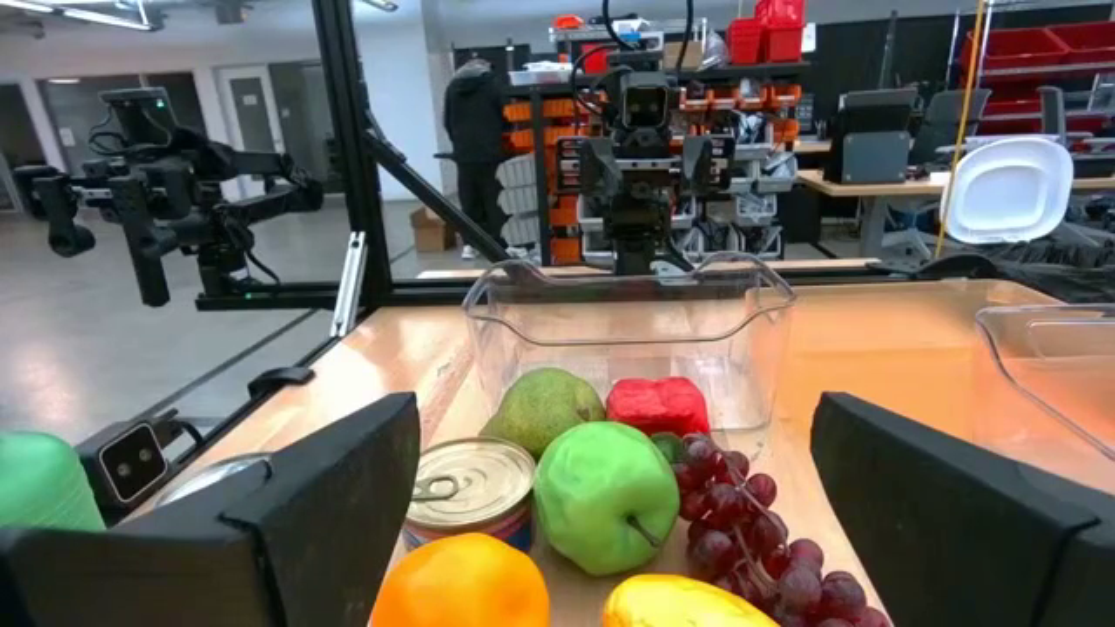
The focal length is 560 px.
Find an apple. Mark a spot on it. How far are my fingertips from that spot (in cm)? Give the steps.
Where the fingertips would meet: at (616, 413), depth ≈ 10.9 cm
Apple: at (603, 497), depth ≈ 27.5 cm
Ahead = object depth − fingertip depth = 27.5 − 10.9 = 16.6 cm
Right of the fingertips ≈ 1.0 cm
Down from the fingertips ≈ 7.0 cm
Total distance = √(ahead² + right² + down²) = √(16.6² + 1.0² + 7.0²) = 18.0 cm
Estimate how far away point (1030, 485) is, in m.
0.067
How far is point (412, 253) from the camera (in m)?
4.732
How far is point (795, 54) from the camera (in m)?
2.060
